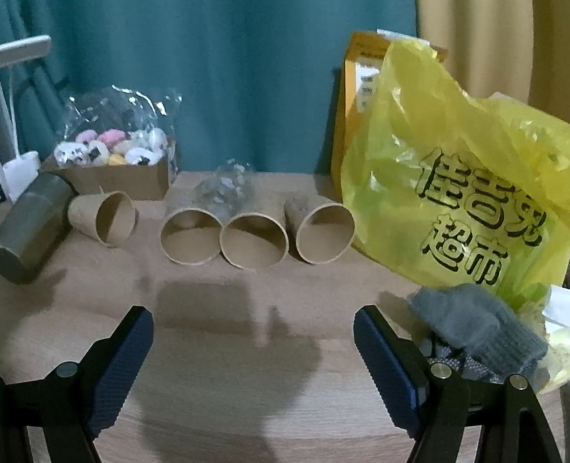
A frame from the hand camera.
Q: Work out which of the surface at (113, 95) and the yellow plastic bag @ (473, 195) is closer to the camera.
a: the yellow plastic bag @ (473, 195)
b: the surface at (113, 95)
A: a
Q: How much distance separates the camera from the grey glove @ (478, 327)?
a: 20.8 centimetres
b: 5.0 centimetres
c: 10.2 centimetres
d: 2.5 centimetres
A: a
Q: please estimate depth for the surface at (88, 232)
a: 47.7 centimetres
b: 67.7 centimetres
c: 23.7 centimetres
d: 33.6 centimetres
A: d
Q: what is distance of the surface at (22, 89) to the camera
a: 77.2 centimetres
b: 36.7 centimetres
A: b
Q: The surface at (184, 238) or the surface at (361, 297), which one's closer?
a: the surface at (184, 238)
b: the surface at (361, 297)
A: b
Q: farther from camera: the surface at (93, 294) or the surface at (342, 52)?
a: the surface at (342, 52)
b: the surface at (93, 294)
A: a
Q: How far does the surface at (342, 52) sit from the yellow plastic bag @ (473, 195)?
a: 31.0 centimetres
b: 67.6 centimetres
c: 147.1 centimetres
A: a
